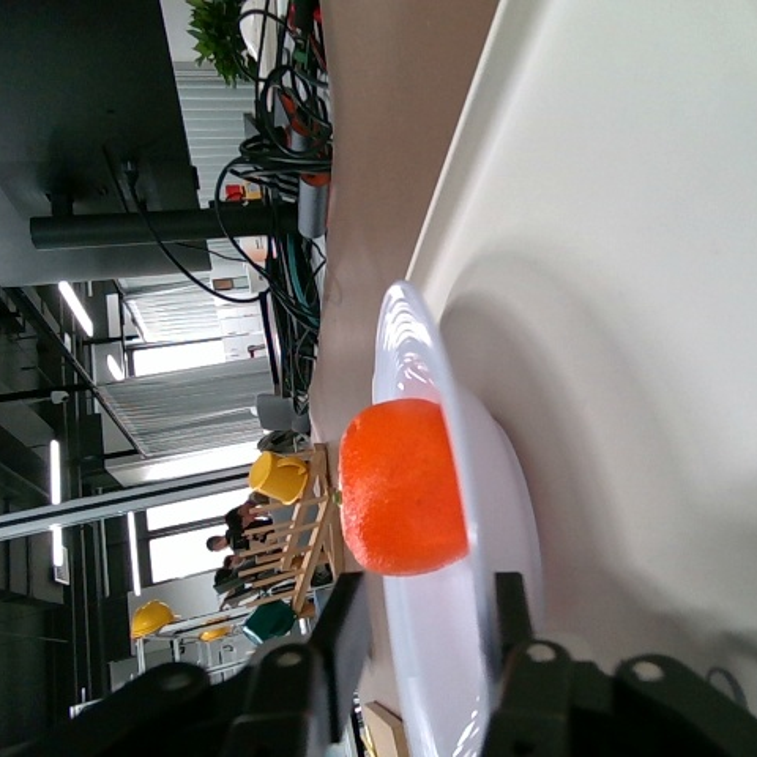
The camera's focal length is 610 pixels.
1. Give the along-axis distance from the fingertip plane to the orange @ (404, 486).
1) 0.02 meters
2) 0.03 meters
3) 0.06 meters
3) 0.06 meters
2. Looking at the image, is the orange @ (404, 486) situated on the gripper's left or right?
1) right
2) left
2) left
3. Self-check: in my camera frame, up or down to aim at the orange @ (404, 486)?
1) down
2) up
2) up
